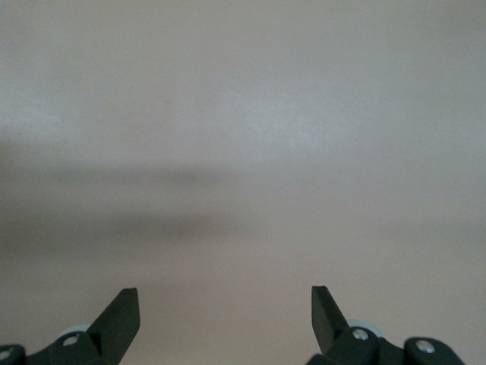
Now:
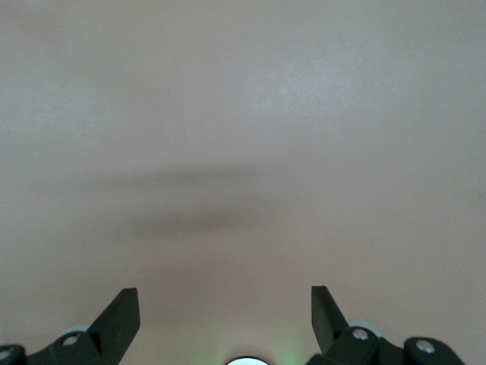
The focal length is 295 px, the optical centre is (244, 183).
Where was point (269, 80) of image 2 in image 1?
[276, 133]
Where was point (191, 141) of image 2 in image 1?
[172, 192]
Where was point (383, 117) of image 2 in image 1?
[400, 190]
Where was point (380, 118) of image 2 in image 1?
[395, 191]
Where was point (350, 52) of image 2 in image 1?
[371, 114]
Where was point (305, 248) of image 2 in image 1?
[295, 332]
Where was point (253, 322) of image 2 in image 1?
out of view
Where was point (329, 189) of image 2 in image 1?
[331, 266]
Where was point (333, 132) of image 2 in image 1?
[343, 201]
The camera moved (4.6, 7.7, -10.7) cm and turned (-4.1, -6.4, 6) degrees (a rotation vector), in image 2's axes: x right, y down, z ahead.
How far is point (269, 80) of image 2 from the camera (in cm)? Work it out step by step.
In image 1: (276, 133)
Lens distortion: small
With the camera's turn undone = (276, 133) rotated by (4.1, 6.4, -6) degrees = (304, 105)
Parallax in x = 304 - 269 = 35 px
Pixels from centre = 304 - 244 = 60 px
Depth = (focal length × move right - pixels from centre × move ahead) / parallax = (295 × 4.6 - 60 × (-10.7)) / 35 = (1357 - (-642)) / 35 = 1999 / 35 = 57.1 cm
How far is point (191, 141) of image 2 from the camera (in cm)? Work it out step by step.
In image 1: (172, 192)
Lens distortion: small
With the camera's turn undone = (172, 192) rotated by (4.1, 6.4, -6) degrees = (206, 177)
Parallax in y = 177 - 141 = 36 px
Pixels from centre = 177 - 183 = -6 px
Depth = (focal length × move down - pixels from centre × move ahead) / parallax = (295 × 7.7 - (-6) × (-10.7)) / 36 = (2271.5 - 64.2) / 36 = 2207.3 / 36 = 61.3 cm
